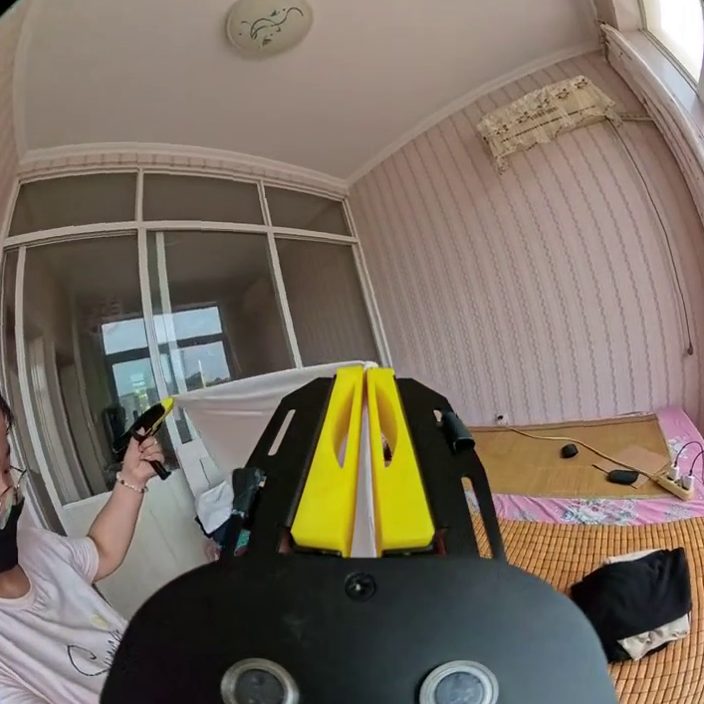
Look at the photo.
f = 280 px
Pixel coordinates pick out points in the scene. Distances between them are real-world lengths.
line length point (324, 219) to point (538, 443) ... 8.8 feet
point (547, 475) / point (185, 323) distance ... 7.8 feet
nearer of point (440, 284) and point (538, 443) ... Point (538, 443)
how much farther point (324, 219) is than point (185, 323) ... 3.2 feet
sensor-to-point (580, 485) distance ... 3.2 feet
